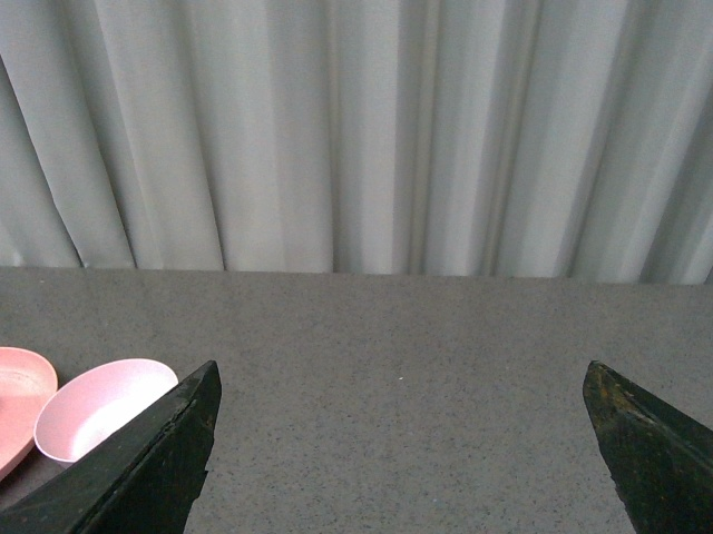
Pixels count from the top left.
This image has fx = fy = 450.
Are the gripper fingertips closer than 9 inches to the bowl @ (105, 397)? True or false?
false

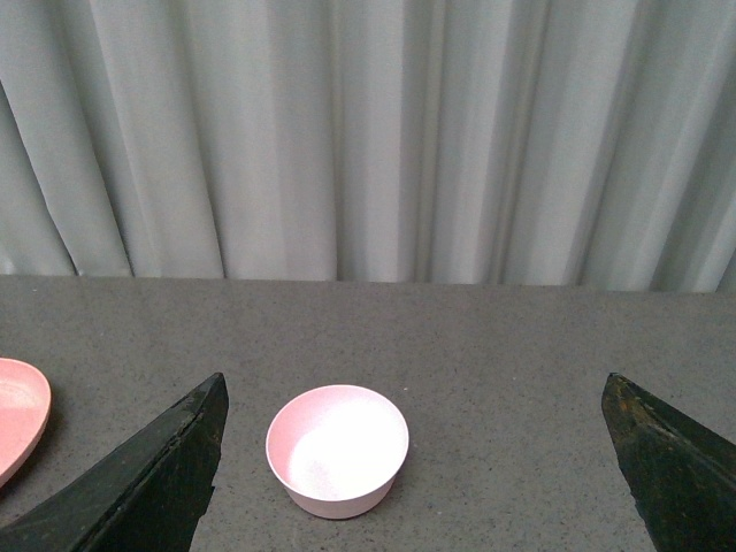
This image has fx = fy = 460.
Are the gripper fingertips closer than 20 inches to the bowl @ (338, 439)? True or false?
true

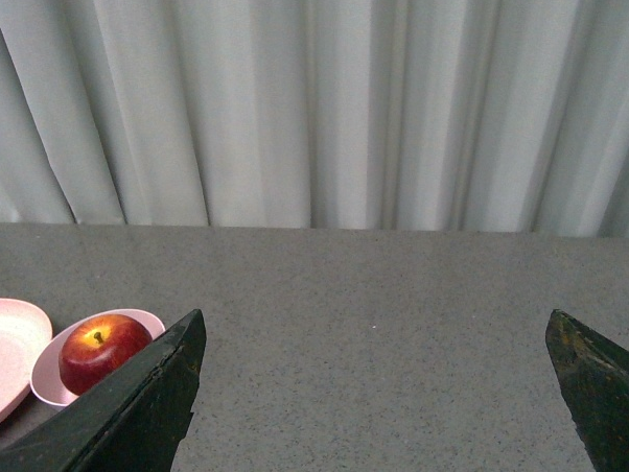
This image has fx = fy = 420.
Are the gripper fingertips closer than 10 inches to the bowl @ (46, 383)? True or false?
false

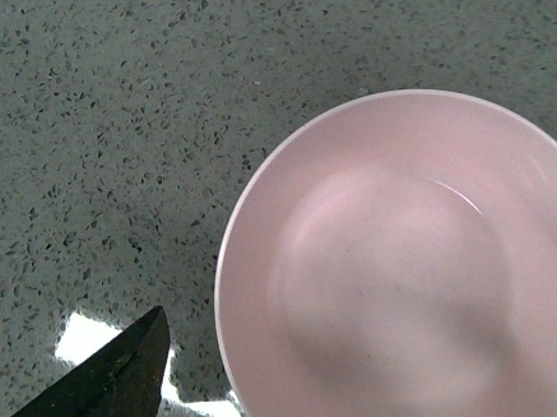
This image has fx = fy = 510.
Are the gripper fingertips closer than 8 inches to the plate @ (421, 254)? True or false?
true

